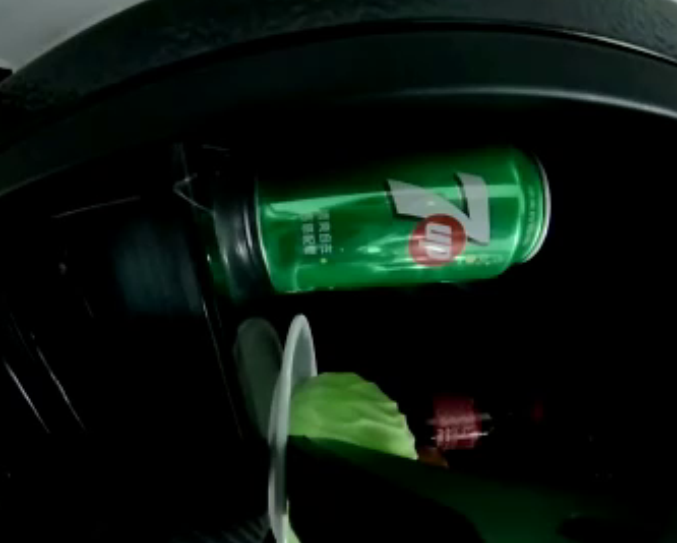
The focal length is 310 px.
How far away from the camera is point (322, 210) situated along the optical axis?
0.104 metres

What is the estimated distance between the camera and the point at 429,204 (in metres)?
0.103

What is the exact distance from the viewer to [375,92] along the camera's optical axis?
0.185 ft

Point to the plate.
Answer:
(299,360)

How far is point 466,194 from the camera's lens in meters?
0.103

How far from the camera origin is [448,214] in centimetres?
10.4

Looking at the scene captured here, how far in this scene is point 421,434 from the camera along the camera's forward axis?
268 millimetres

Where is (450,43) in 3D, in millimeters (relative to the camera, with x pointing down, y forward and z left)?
(-44, 53, -24)

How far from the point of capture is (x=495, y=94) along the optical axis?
56 millimetres

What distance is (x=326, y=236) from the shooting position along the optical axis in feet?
0.350

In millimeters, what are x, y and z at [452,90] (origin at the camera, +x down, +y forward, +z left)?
(-35, 56, -23)
